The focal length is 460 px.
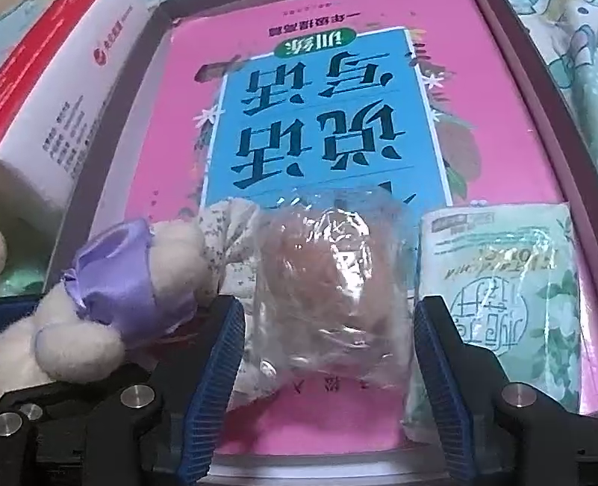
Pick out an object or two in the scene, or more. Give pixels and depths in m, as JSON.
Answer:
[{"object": "tray", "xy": [567, 156], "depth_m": 0.157}, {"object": "plastic-wrapped plush", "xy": [335, 282], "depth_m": 0.136}]

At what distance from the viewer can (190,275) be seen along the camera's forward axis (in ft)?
0.433

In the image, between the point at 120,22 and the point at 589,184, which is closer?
the point at 589,184

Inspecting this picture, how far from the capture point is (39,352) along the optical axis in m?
0.118

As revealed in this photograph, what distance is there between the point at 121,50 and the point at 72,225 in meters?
0.127

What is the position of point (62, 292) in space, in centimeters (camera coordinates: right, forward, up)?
(-7.6, 13.5, -1.8)

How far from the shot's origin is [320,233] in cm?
14.0

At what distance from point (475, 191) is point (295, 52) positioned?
0.147 m

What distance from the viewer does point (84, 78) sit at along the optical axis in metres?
0.231

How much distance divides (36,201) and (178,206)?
7.3 centimetres

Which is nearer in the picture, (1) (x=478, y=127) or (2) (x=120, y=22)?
(1) (x=478, y=127)

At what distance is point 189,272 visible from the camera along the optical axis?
132 mm

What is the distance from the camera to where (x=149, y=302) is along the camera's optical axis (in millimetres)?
126

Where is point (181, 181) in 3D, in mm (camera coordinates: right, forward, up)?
(-61, 234, 31)

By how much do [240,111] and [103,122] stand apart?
8.0 cm

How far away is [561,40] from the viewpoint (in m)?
0.201

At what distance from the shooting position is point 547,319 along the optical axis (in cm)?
11.7

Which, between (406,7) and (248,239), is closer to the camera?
(248,239)
